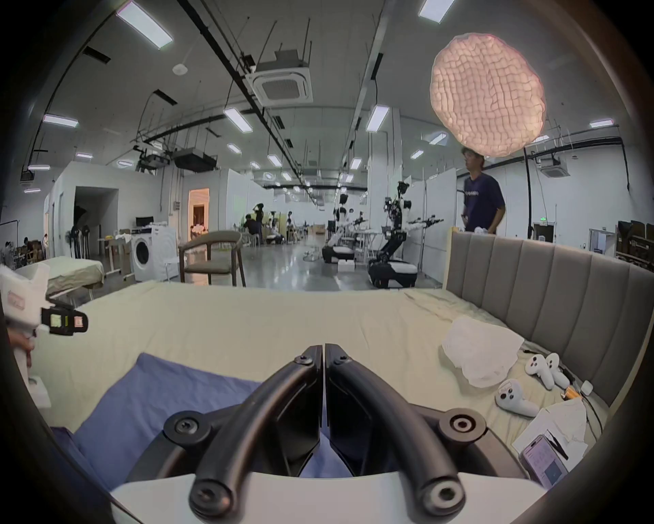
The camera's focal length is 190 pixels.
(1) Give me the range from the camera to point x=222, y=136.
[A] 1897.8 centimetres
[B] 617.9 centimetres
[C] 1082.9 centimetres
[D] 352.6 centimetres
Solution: B
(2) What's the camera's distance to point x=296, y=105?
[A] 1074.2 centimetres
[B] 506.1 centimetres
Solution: B
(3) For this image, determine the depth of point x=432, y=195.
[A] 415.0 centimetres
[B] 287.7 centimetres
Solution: B
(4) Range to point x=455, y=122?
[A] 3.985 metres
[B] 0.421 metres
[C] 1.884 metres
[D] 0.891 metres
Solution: D
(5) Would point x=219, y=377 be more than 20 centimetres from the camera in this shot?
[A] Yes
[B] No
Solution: A
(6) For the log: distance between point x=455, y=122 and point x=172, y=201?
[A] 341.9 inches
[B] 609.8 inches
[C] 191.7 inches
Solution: A
